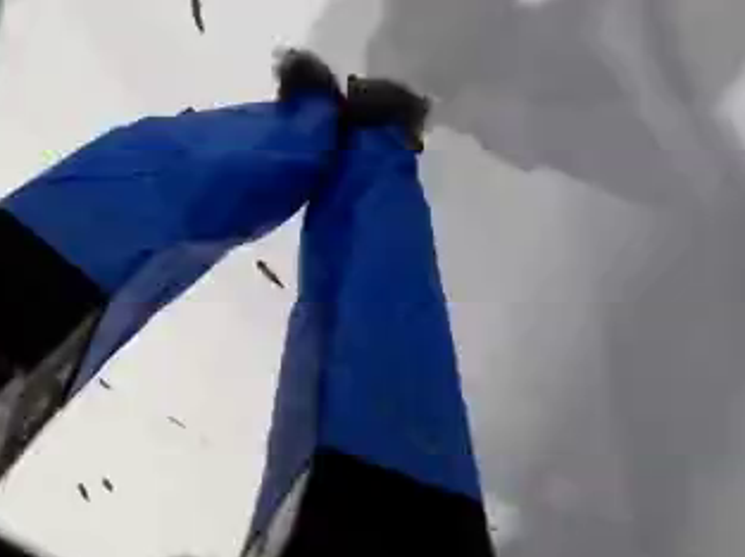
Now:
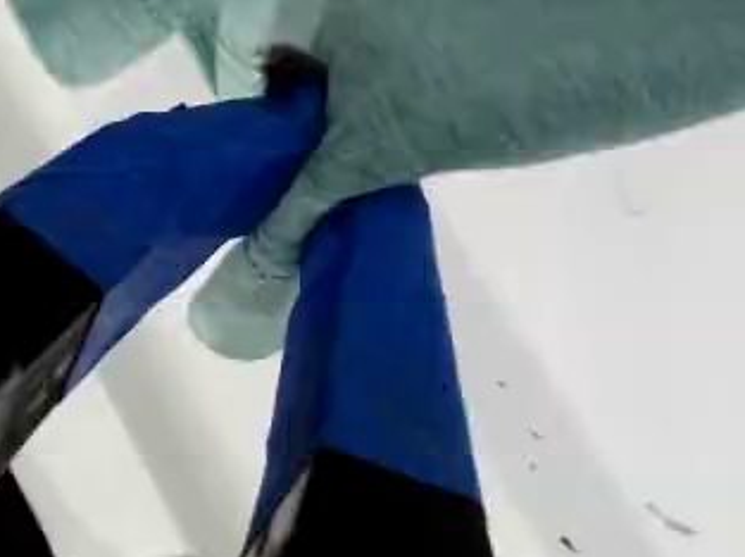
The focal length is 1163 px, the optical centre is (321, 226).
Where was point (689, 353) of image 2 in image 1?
out of view
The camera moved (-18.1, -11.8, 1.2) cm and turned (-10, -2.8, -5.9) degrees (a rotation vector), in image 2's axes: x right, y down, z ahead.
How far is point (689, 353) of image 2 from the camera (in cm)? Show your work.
In image 1: out of view, so can't triangulate
Depth ≈ 26.6 cm
